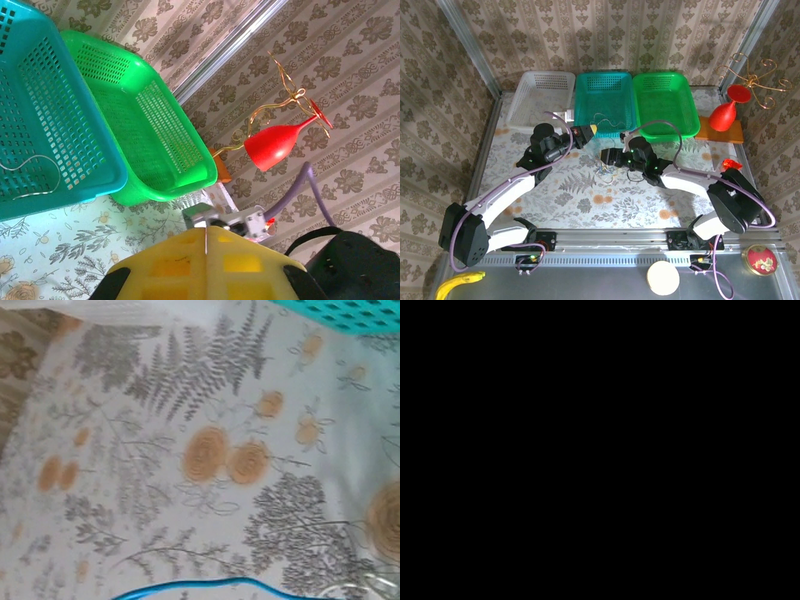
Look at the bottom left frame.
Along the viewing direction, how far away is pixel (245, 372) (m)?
About 0.320 meters.

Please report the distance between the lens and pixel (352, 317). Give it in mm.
Pixel (352, 317) sits about 230 millimeters away.

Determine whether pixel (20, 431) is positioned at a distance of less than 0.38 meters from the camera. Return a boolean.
false

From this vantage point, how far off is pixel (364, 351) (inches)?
The depth is 10.2 inches.

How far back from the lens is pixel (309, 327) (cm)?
Roughly 29.4 centimeters from the viewpoint.

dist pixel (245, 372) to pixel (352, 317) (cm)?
Around 10.1 centimeters.

